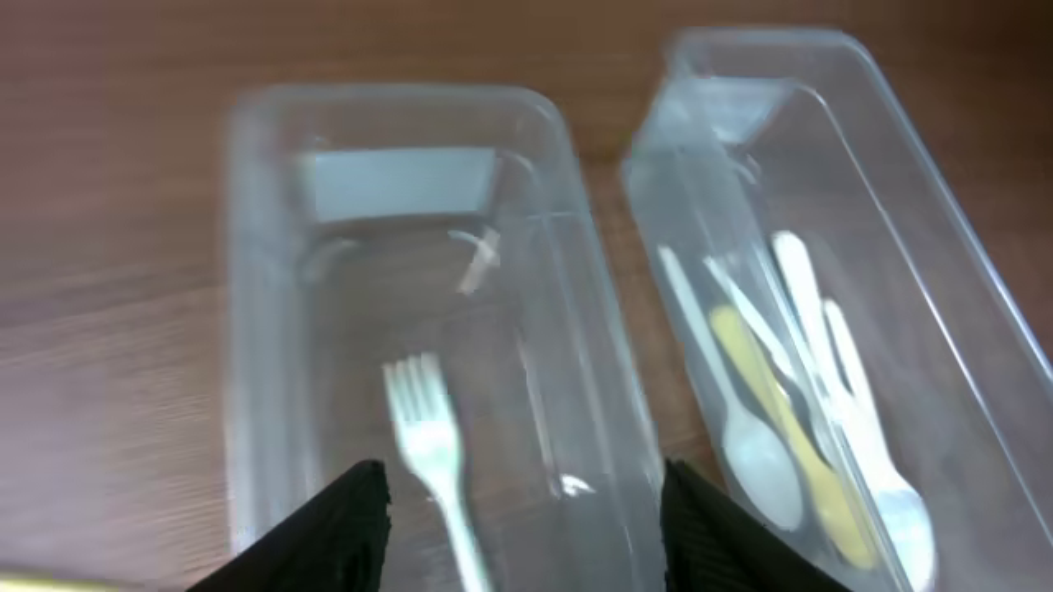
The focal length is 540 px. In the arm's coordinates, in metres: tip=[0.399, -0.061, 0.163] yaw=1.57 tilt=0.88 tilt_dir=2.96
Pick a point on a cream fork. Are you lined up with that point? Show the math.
Cream fork: at (418, 400)
Spot straight below the gripper: (443, 508)
Gap right in the picture ≈ -0.016 m
Gap up in the picture ≈ 0.051 m
Picture right, in the arm's axes = (cos(yaw), sin(yaw)) = (cos(1.57), sin(1.57)) = (0.001, 1.000)
Picture up, in the arm's axes = (-sin(yaw), cos(yaw)) = (-1.000, 0.001)
Move = gap right · picture right + gap up · picture up = -0.016 · (0.001, 1.000) + 0.051 · (-1.000, 0.001) = (-0.051, -0.016) m
New position = tip + move = (0.399, -0.061) + (-0.051, -0.016) = (0.348, -0.077) m
Length of the move = √((-0.051)² + (-0.016)²) = 0.053 m
Lined up (within 0.02 m)? 0.053 ≥ 0.02, so no
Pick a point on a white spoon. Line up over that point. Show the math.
White spoon: at (754, 449)
Spot straight below the gripper: (443, 508)
Gap right in the picture ≈ 0.169 m
Gap up in the picture ≈ 0.032 m
Picture right, in the arm's axes = (cos(yaw), sin(yaw)) = (cos(1.57), sin(1.57)) = (0.001, 1.000)
Picture up, in the arm's axes = (-sin(yaw), cos(yaw)) = (-1.000, 0.001)
Move = gap right · picture right + gap up · picture up = 0.169 · (0.001, 1.000) + 0.032 · (-1.000, 0.001) = (-0.032, 0.169) m
New position = tip + move = (0.399, -0.061) + (-0.032, 0.169) = (0.367, 0.108) m
Length of the move = √((-0.032)² + 0.169²) = 0.172 m
Lined up before moving (within 0.02 m)? 0.172 ≥ 0.02, so no
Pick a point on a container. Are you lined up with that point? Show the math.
Container: at (415, 245)
Spot straight below the gripper: (443, 508)
Gap right in the picture ≈ -0.025 m
Gap up in the picture ≈ 0.137 m
Picture right, in the arm's axes = (cos(yaw), sin(yaw)) = (cos(1.57), sin(1.57)) = (0.001, 1.000)
Picture up, in the arm's axes = (-sin(yaw), cos(yaw)) = (-1.000, 0.001)
Move = gap right · picture right + gap up · picture up = -0.025 · (0.001, 1.000) + 0.137 · (-1.000, 0.001) = (-0.137, -0.025) m
New position = tip + move = (0.399, -0.061) + (-0.137, -0.025) = (0.262, -0.086) m
Length of the move = √((-0.137)² + (-0.025)²) = 0.139 m
Lined up (within 0.02 m)? 0.139 ≥ 0.02, so no
